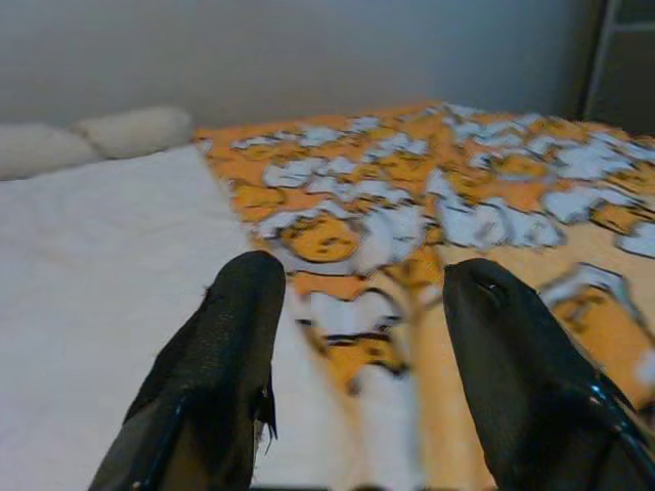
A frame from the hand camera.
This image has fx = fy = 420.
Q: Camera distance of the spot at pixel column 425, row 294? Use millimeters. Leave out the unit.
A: 435
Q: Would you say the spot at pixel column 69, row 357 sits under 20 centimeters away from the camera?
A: Nope.
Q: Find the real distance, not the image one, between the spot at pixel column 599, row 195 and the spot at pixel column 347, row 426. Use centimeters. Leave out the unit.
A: 53.4
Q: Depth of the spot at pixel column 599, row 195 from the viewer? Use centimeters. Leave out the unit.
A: 62.5
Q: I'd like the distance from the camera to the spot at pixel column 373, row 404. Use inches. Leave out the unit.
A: 12.7
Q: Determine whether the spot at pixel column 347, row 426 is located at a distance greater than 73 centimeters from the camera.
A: Nope.
